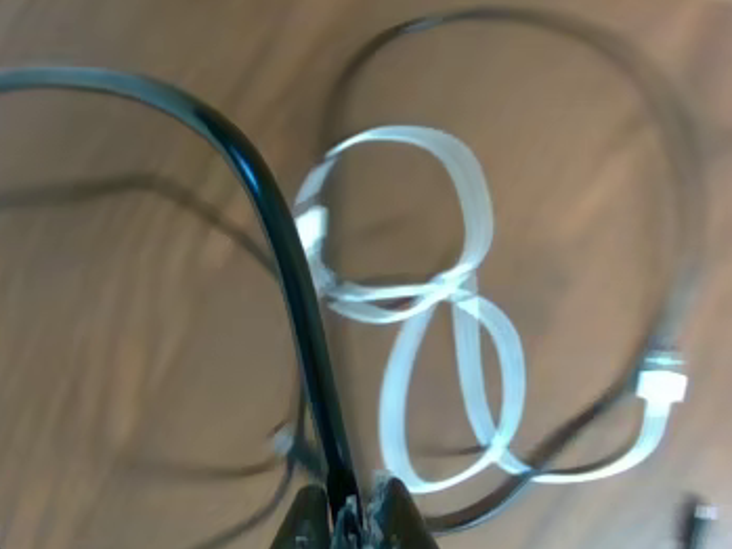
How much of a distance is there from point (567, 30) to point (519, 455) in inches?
9.62

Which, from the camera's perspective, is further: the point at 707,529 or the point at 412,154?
the point at 412,154

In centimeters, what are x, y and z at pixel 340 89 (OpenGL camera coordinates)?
(-1.6, 11.1, -41.5)

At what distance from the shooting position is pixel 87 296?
0.405 m

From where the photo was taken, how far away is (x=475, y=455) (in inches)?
14.08

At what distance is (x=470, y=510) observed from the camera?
1.155 feet

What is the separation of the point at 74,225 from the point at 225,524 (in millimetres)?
205

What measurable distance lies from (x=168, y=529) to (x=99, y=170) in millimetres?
222

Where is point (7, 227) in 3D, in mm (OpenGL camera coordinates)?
(-227, 30, -422)

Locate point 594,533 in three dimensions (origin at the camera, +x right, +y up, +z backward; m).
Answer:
(0.116, -0.131, -0.343)

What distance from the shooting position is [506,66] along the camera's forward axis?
405 mm

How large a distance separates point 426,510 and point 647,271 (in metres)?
0.173

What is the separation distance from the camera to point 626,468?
348 mm

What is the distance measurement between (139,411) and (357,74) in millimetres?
238

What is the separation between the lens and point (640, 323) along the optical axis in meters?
0.363

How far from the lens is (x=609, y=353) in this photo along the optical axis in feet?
1.187

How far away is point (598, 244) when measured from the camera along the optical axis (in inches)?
14.76

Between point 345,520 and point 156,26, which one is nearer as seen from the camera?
point 345,520

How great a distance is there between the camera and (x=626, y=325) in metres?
0.364

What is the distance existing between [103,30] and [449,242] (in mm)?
268

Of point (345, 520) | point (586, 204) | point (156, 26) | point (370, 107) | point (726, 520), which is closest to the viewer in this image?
point (345, 520)

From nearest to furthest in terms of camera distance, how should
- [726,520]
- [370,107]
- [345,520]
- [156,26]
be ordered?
[345,520], [726,520], [370,107], [156,26]
